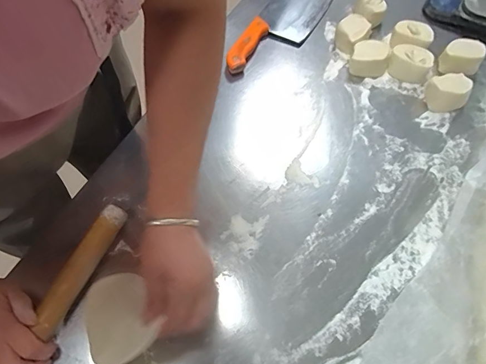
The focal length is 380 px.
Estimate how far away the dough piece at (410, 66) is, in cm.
57.3
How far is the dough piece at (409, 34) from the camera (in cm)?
59.4
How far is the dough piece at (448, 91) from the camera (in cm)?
54.5
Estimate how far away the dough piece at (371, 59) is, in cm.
57.2
